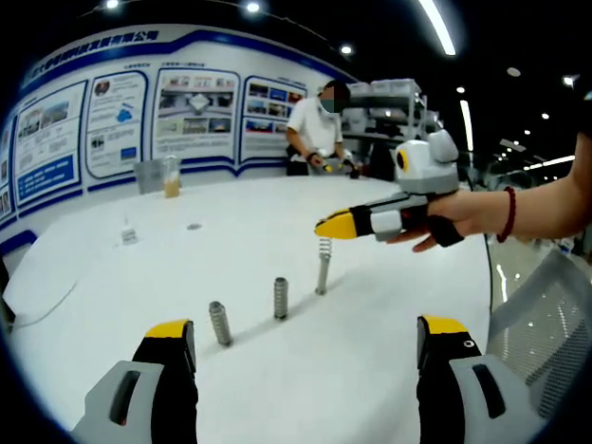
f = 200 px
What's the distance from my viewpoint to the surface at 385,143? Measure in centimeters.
About 222 cm.

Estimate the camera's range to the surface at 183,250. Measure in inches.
Close to 14 in.

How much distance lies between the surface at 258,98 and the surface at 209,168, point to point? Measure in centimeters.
approx 102 cm

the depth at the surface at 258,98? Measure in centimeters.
I'd estimate 206 cm.

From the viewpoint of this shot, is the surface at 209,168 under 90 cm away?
No

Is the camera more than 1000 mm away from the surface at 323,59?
Yes

